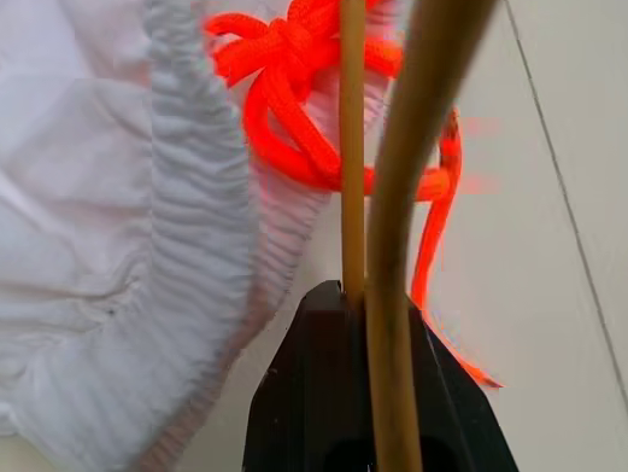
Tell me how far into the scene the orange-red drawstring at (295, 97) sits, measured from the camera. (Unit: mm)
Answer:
84 millimetres.
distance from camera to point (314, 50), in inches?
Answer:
3 inches.
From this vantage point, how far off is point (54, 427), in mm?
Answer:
81 millimetres.
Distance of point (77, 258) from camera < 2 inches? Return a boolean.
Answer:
False
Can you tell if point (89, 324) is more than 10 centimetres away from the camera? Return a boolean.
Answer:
False
